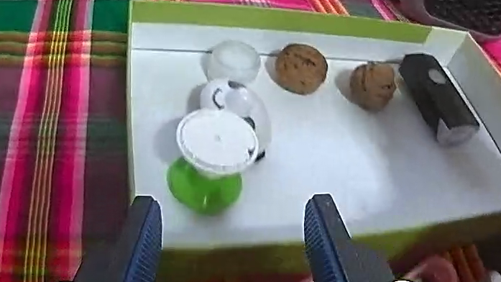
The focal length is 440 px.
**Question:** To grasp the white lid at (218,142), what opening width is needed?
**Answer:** About 3.3cm.

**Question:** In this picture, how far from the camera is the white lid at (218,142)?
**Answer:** About 17.6cm.

